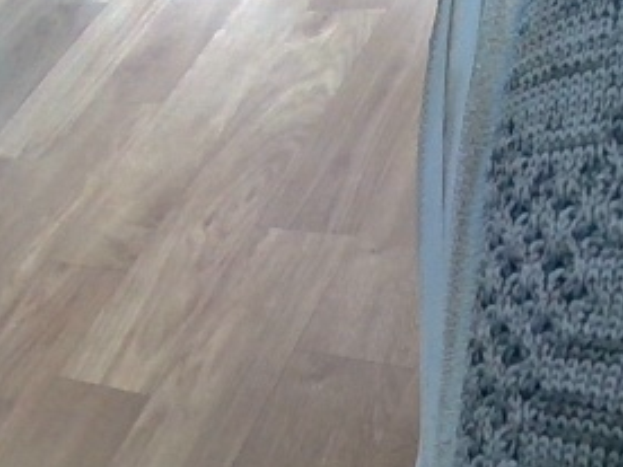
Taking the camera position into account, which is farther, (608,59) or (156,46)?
(156,46)

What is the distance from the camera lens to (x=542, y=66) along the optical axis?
0.100m

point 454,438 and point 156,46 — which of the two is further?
point 156,46

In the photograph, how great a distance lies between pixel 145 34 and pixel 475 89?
3.657 feet

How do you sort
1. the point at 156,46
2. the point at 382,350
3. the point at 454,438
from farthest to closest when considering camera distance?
the point at 156,46 > the point at 382,350 > the point at 454,438

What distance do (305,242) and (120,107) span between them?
37.6cm

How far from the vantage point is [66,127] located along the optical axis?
109.4cm

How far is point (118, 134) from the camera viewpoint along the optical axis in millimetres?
1045

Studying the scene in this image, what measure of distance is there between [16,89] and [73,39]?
10.2 centimetres

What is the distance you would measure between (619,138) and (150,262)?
81.2 cm

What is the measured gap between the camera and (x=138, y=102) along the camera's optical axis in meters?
1.074

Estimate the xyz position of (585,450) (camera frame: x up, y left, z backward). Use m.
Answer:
(-0.019, -0.024, -0.075)

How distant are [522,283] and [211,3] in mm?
1136

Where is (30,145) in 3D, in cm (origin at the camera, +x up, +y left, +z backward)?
(10.0, 32.6, -109.4)

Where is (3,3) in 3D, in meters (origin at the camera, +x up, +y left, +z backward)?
(0.329, 0.443, -1.383)

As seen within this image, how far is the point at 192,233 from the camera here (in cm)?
88.2

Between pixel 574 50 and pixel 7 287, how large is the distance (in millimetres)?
897

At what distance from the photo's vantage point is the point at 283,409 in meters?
0.691

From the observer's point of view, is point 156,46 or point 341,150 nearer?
point 341,150

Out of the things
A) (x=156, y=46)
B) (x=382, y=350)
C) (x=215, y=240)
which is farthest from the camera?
(x=156, y=46)

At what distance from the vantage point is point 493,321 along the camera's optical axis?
0.296 feet

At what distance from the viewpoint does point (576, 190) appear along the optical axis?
87 mm

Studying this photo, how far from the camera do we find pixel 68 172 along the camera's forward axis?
1030 mm
